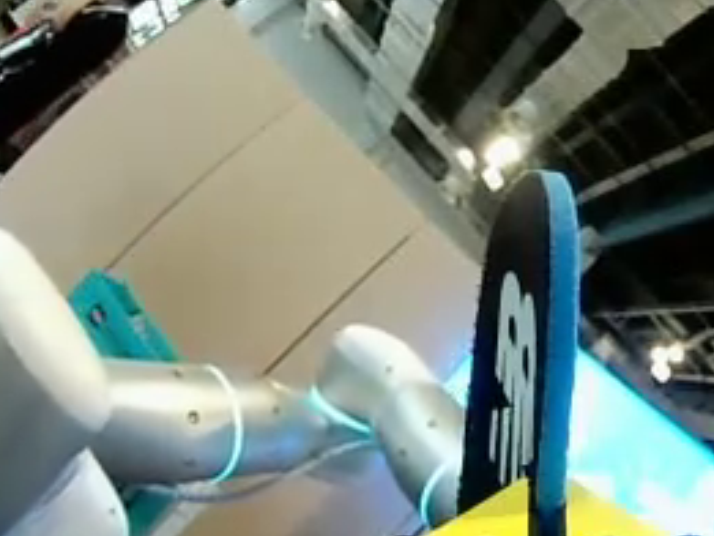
- Along the viewing direction, how far away is the surface at (365, 162)?
- 7.5 feet.
- Calculate the distance from the surface at (611, 42) to the surface at (124, 337).
- 15.1 feet.
- How far does the surface at (225, 53) lie from the point of view of this shot?
- 8.0 feet.
- Of the two, the surface at (611, 42) and the surface at (124, 244), which one is farther back?
- The surface at (611, 42).
- Give the depth of the surface at (146, 102) relative to the camera.
- 7.8 feet.
